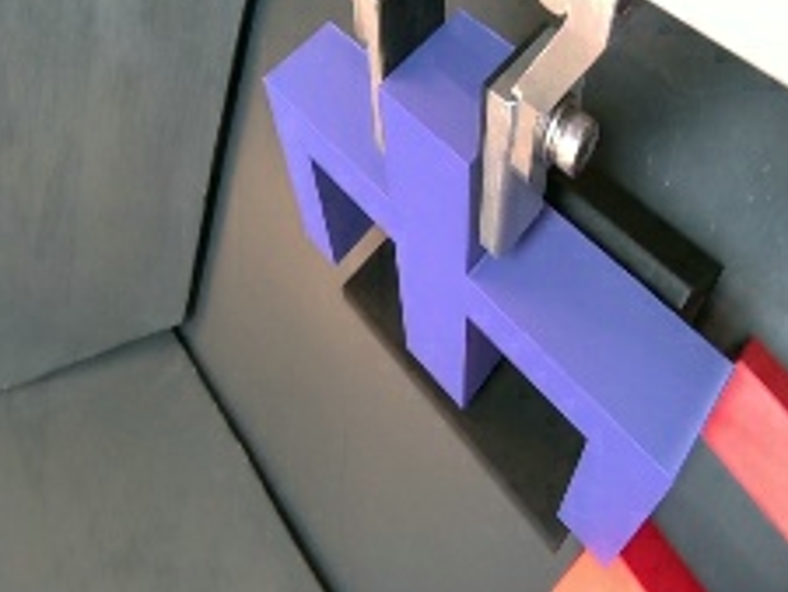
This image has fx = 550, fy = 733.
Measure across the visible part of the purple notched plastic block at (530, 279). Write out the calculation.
Real size ≈ 15.5 cm
Edge pixels: (317, 37), (685, 455)
Size in the image = sqrt((685 - 317)^2 + (455 - 37)^2) = 557 px
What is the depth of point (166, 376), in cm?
39.2
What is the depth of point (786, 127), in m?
0.168
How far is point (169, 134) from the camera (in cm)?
34.0
